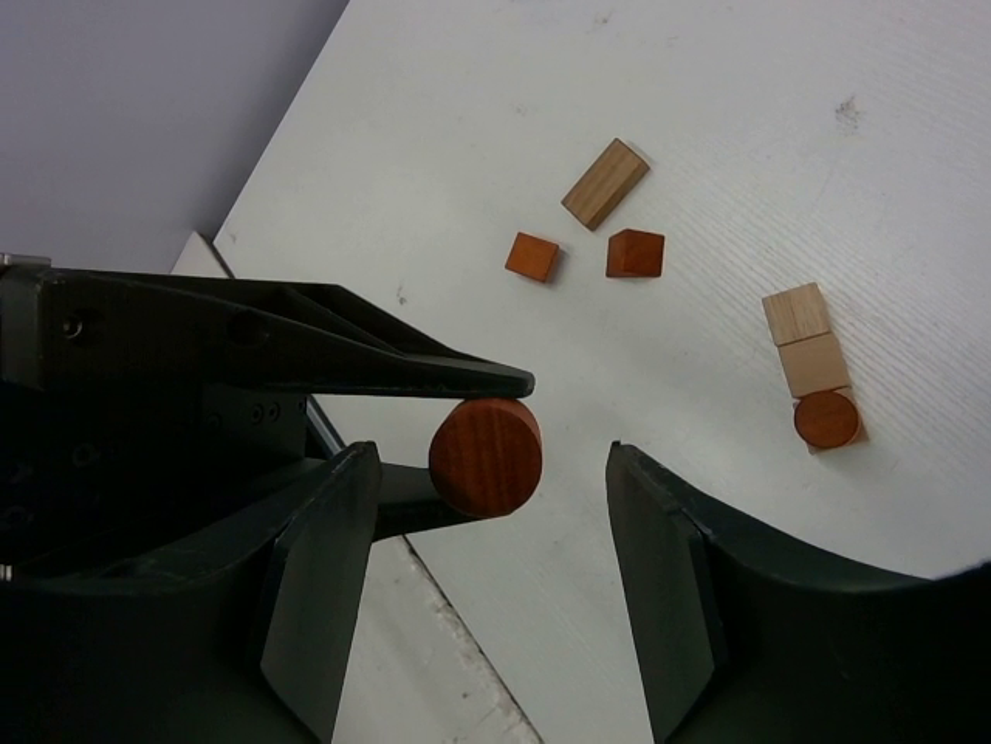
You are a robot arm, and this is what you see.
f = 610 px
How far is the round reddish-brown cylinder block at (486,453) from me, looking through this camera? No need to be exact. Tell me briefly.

6 in.

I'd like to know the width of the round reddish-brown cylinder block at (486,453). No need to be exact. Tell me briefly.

Somewhere near 1 in.

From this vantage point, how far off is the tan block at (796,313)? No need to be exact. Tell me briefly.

Depth: 13 in.

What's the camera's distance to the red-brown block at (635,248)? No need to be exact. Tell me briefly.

Roughly 16 in.

